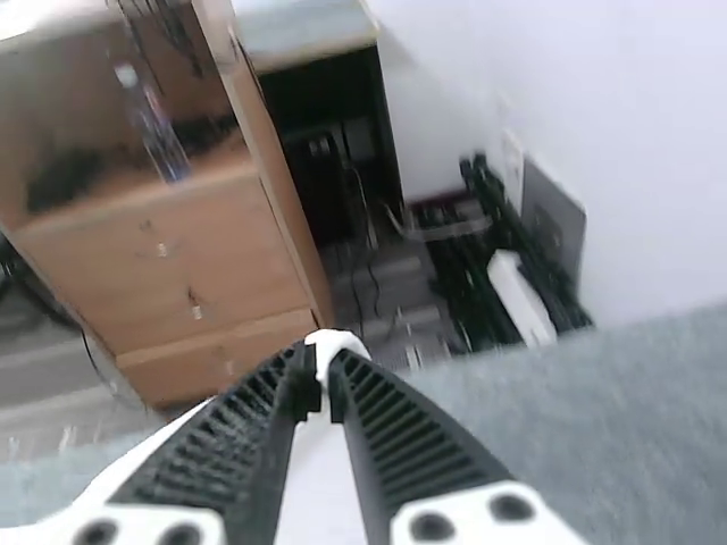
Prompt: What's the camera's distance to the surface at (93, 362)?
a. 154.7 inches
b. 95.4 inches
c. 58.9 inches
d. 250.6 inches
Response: c

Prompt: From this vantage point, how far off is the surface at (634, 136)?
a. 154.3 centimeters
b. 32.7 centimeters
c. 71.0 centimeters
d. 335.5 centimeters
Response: c

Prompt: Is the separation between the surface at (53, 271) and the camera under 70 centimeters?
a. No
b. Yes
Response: a

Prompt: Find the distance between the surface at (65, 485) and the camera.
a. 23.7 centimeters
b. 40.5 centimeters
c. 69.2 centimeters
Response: b

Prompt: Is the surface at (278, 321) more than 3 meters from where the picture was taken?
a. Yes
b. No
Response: b

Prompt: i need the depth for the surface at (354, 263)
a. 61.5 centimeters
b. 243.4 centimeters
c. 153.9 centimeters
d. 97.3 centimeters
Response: c

